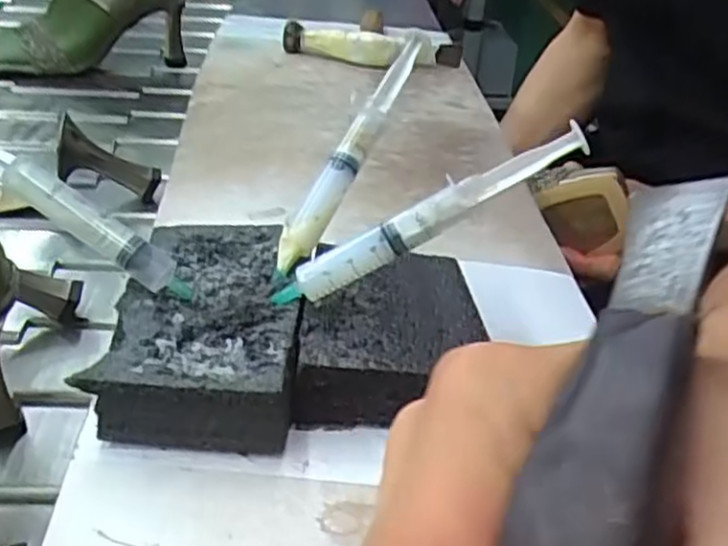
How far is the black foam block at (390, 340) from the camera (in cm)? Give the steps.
Edge pixels: (298, 337), (489, 337)
Actual span ≈ 8.9 cm
Span in the image = 489 - 298 = 191 px
Focal length ≈ 760 px
Depth = focal length * actual span / span in the image = 760 * 8.9 / 191 = 35.4 cm
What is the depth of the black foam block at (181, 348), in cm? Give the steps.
Edge pixels: (66, 379), (292, 377)
Actual span ≈ 10.3 cm
Span in the image = sqrt((292 - 66)^2 + (379 - 377)^2) = 226 px
Depth = focal length * actual span / span in the image = 760 * 10.3 / 226 = 34.6 cm
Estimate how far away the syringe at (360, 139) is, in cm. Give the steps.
Edge pixels: (425, 35), (276, 275)
Actual span ≈ 14.1 cm
Span in the image = sqrt((425 - 276)^2 + (275 - 35)^2) = 282 px
Depth = focal length * actual span / span in the image = 760 * 14.1 / 282 = 38.0 cm
